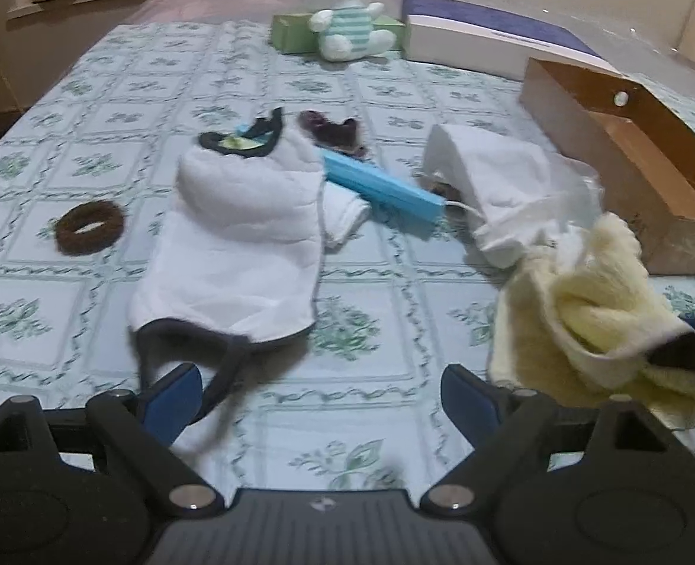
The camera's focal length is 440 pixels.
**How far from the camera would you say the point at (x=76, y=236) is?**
It's roughly 10.3 inches from the lens.

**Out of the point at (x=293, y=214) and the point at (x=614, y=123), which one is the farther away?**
The point at (x=614, y=123) is more distant.

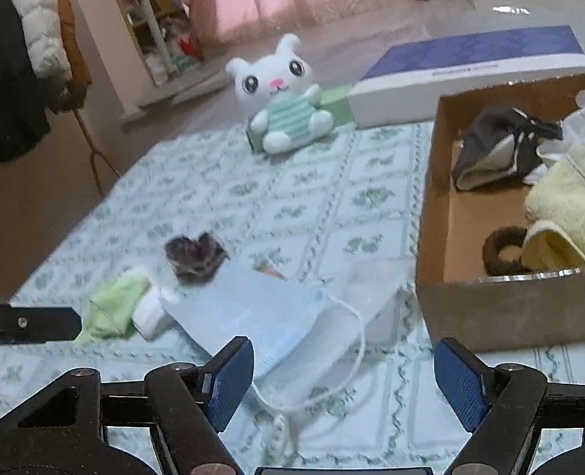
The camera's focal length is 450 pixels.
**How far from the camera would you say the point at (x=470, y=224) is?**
It's roughly 15.1 inches from the lens.

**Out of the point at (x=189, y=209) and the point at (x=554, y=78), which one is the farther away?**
The point at (x=189, y=209) is more distant.

